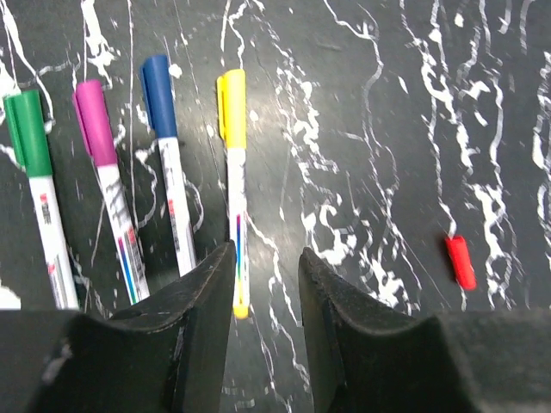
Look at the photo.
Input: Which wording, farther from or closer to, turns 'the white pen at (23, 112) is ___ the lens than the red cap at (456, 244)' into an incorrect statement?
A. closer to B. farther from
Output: B.
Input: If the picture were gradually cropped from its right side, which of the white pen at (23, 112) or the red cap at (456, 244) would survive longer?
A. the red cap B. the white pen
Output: B.
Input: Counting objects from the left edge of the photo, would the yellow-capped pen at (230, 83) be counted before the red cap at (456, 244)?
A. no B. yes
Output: B.
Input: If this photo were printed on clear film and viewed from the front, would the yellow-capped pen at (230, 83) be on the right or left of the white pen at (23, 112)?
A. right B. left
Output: A.
